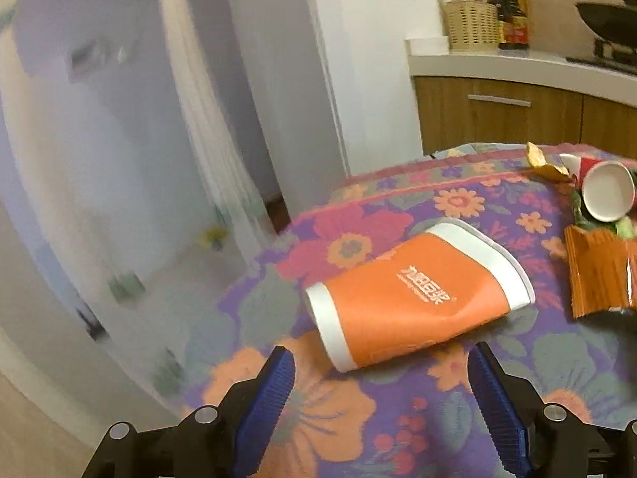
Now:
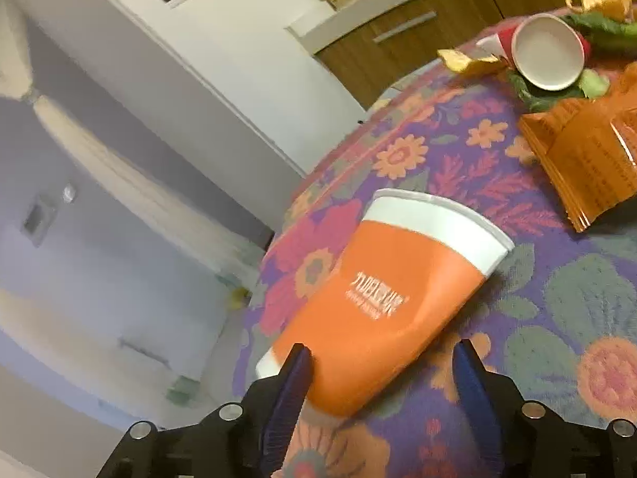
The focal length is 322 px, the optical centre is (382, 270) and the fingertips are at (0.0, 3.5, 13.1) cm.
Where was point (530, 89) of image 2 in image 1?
[582, 210]
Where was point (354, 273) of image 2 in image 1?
[406, 265]
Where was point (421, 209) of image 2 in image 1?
[482, 247]
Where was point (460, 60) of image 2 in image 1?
[538, 158]
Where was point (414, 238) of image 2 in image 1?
[470, 263]
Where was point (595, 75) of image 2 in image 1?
[630, 223]
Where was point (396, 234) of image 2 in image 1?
[455, 254]
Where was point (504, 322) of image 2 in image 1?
[498, 351]
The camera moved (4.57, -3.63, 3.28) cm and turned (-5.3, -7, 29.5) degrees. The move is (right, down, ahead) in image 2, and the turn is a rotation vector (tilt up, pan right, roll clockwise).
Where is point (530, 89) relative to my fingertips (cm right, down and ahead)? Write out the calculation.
In image 1: (582, 210)
Lens distortion: too large to triangulate
Depth by eye ≈ 16.7 cm
Right of the camera ≈ 9.5 cm
Down from the camera ≈ -11.6 cm
From the fingertips = (right, down, depth) − fingertips = (9.5, -11.6, 16.7) − (0.0, 3.5, 13.1) = (9.5, -15.1, 3.6) cm
Between the fingers? no
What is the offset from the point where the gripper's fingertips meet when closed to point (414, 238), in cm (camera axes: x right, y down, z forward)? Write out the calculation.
In image 1: (470, 263)
Lens distortion: small
With the camera's turn undone = (470, 263) rotated by (5.3, 7, -29.5) degrees = (490, 178)
Disparity in x = 490 − 414 = 76 px
Pixels from centre = 490 − 382 = 108 px
Depth = (focal length × move right − pixels from centre × move ahead) / disparity = (322 × 4.57 − 108 × 3.28) / 76 = (1471.54 − 354.24) / 76 = 1117.3 / 76 = 14.7 cm
Right of the camera = (x − centre x) × depth / focal length = (414 − 382) × 14.7 / 322 = 1.5 cm
Down from the camera = (y − centre y) × depth / focal length = (238 − 270) × 14.7 / 322 = -1.5 cm
From the fingertips = (right, down, depth) − fingertips = (1.5, -1.5, 14.7) − (0.0, 3.5, 13.1) = (1.5, -5.0, 1.6) cm
Between the fingers? no
